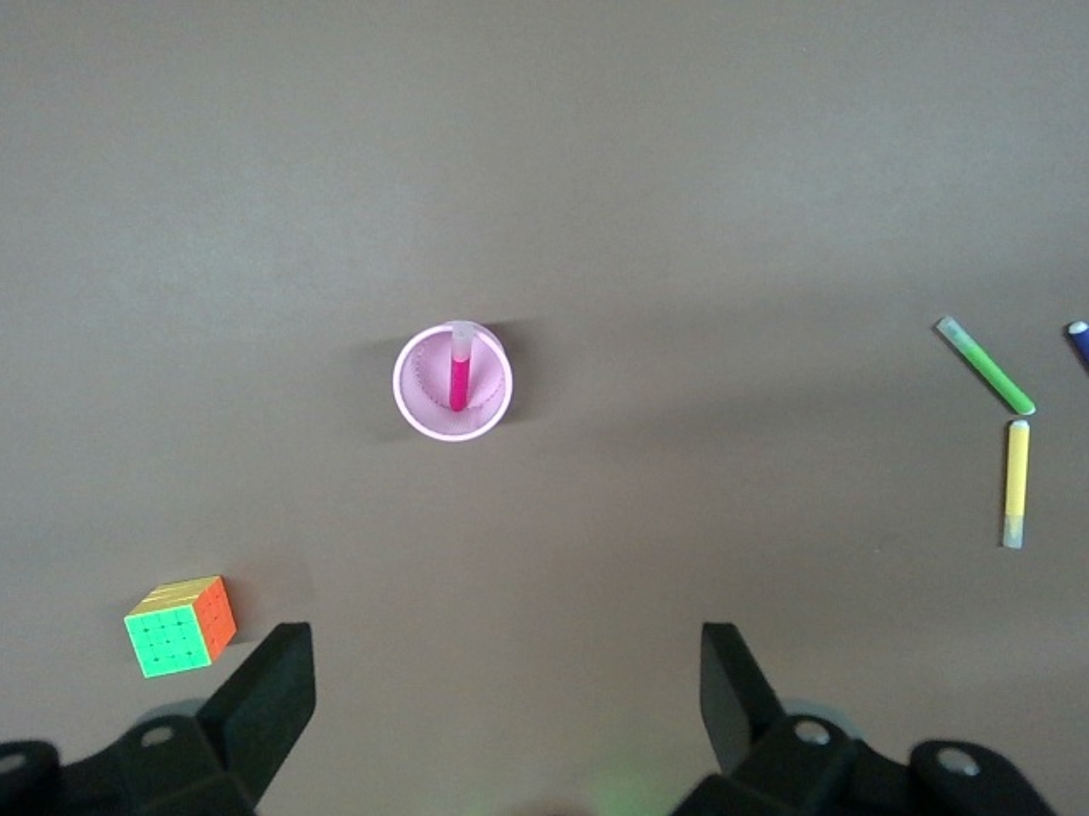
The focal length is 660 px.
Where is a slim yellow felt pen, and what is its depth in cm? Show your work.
Position in the image: (1016, 483)
Endpoints: (1012, 548), (1019, 420)
Span in the image = sqrt((1019 - 1012)^2 + (548 - 420)^2) = 128 px
Actual span: about 13.4 cm
Depth = focal length * actual span / span in the image = 660 * 13.4 / 128 = 69.1 cm
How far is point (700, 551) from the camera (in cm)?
65.0
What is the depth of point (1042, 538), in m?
0.674
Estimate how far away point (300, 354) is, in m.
0.585
